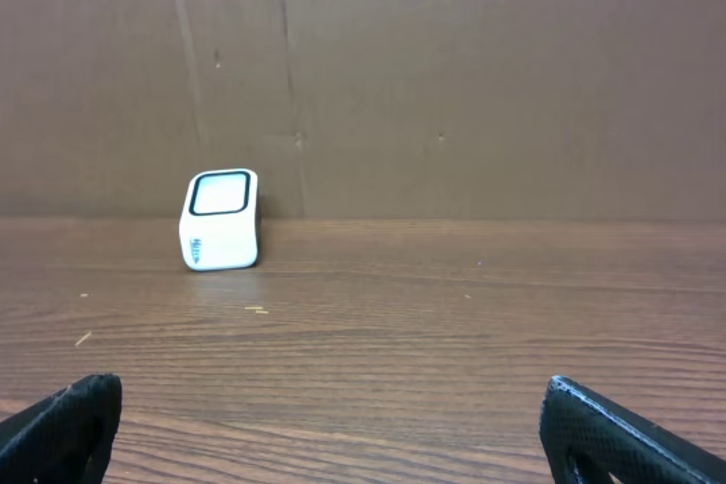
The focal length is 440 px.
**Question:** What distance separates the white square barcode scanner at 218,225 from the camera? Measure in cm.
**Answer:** 51.4 centimetres

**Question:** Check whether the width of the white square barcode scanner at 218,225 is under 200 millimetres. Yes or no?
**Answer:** yes

